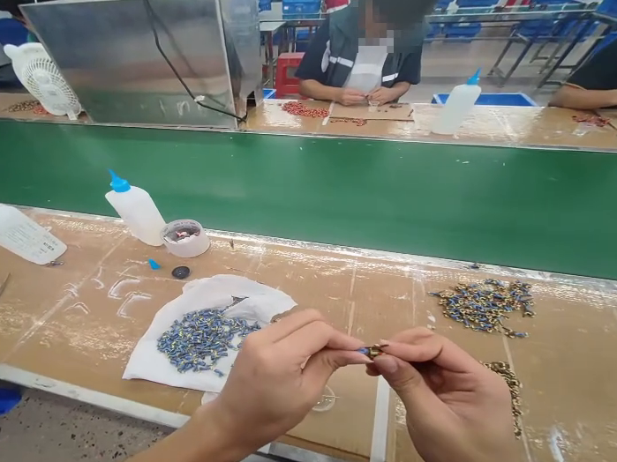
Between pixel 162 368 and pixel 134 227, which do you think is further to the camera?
pixel 134 227

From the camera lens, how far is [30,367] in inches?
12.96

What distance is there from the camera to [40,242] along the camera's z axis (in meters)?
0.457

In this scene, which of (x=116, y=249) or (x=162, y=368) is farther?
(x=116, y=249)

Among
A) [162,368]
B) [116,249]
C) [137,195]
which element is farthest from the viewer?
[116,249]

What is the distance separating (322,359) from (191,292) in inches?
12.32

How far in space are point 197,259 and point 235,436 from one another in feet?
1.366

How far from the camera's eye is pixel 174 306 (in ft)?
1.341

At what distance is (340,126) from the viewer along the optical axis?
3.557ft

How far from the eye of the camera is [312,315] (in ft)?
0.632

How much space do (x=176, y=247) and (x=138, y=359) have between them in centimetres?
25.8

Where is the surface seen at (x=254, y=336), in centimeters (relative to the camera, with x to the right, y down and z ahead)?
(-3.6, 9.4, 17.3)

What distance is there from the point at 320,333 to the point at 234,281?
0.981 ft

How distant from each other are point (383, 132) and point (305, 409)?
108.5 cm

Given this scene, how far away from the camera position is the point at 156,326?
1.265 feet

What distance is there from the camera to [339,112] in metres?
1.168

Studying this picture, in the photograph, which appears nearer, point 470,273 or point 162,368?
point 162,368

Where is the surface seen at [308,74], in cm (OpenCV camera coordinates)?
(-1.5, -81.4, 125.6)

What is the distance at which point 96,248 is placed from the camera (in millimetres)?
524

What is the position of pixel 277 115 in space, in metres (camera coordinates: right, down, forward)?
(-0.129, -0.575, 1.155)

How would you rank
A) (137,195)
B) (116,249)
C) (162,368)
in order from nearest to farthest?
(162,368), (137,195), (116,249)

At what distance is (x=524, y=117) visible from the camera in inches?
46.37

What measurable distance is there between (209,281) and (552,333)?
0.540m
